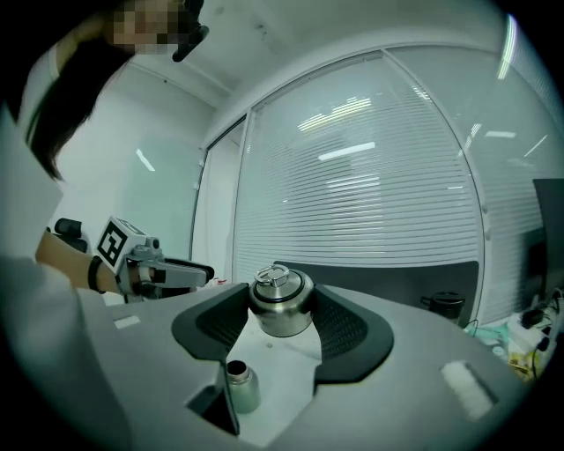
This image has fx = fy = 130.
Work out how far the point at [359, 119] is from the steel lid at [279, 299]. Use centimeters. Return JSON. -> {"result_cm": 73.6}
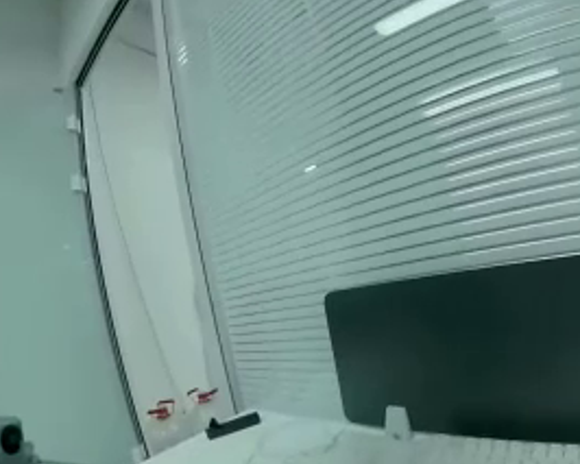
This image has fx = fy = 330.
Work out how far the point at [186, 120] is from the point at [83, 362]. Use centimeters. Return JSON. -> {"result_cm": 112.5}
